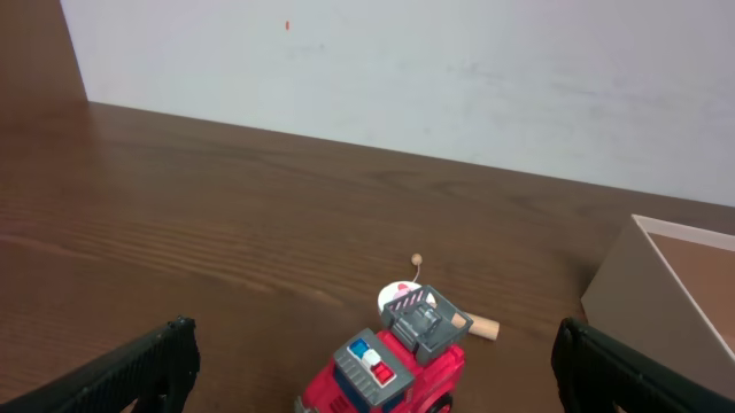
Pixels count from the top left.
depth from camera for the spot at x=578, y=351
(Unit: cm) A rough figure will do.
8 cm.

depth from camera for the spot at x=695, y=278
(Unit: cm) A rough figure will do.
32 cm.

depth from camera for the spot at x=539, y=125
(Unit: cm) A rough figure will do.
57 cm.

